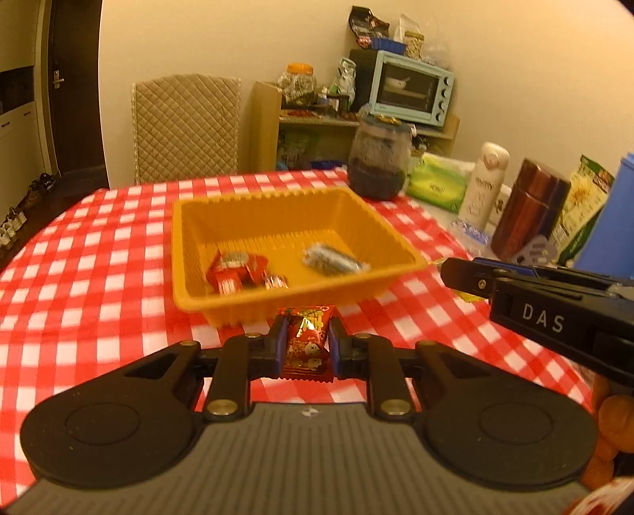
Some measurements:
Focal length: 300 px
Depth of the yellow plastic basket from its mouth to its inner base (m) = 0.067
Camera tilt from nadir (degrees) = 53
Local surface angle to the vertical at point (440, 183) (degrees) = 25
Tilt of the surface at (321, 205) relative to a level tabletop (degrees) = 73
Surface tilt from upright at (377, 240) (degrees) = 15
